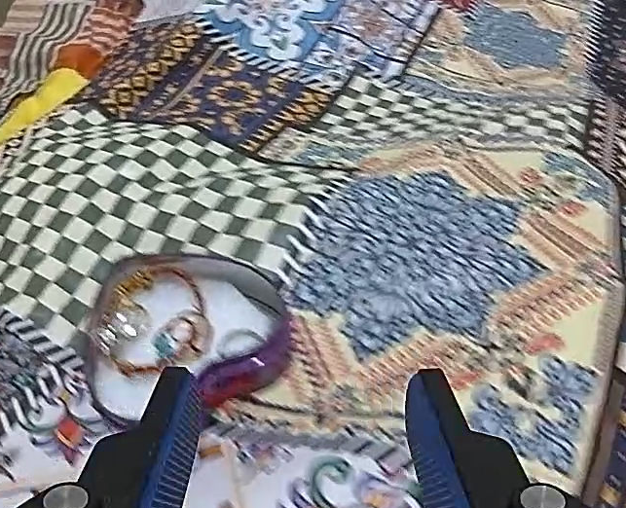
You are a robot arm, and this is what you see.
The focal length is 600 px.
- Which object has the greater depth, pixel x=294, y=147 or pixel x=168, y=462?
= pixel x=294, y=147
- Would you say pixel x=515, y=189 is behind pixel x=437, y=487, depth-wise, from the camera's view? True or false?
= true
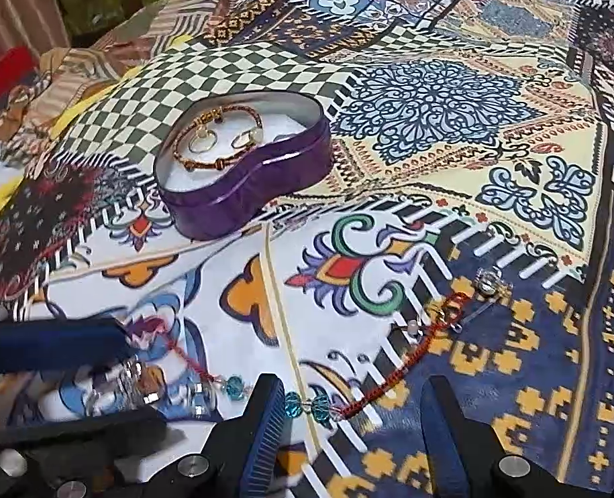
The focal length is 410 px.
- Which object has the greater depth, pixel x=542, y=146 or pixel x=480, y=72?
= pixel x=480, y=72
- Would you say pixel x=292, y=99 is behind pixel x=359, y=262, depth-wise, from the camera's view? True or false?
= true
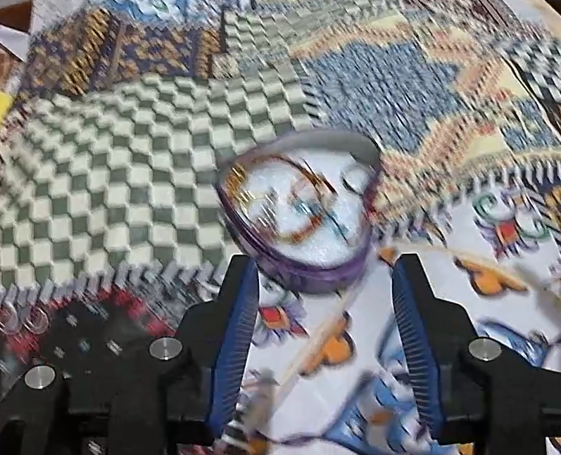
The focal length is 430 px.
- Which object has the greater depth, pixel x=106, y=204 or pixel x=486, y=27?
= pixel x=486, y=27
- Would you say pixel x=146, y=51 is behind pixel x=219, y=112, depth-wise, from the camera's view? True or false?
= true
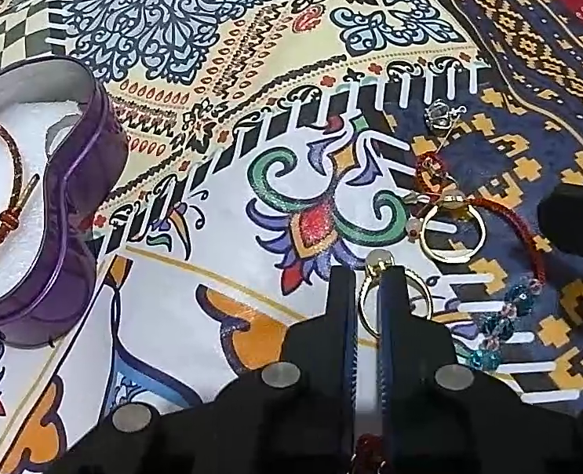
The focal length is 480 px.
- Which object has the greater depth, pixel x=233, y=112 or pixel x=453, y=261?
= pixel x=233, y=112
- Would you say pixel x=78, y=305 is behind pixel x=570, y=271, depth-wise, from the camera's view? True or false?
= true
